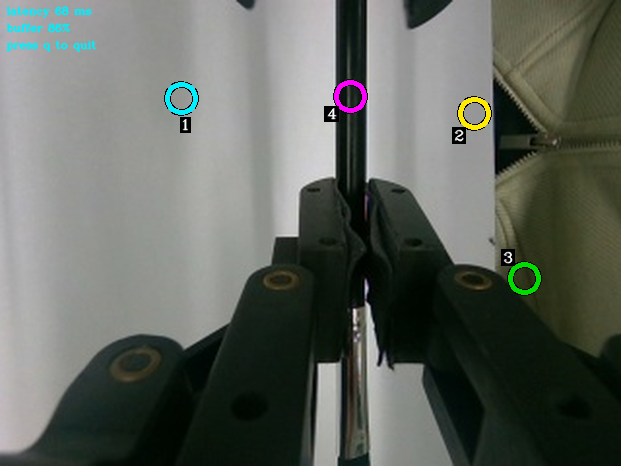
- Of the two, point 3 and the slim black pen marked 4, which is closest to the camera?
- the slim black pen marked 4
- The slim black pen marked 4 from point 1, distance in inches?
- approx. 3.8 inches
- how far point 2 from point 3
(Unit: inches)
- approx. 5.0 inches
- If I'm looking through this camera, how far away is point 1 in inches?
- approx. 6.6 inches
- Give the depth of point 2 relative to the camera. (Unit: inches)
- approx. 7.1 inches
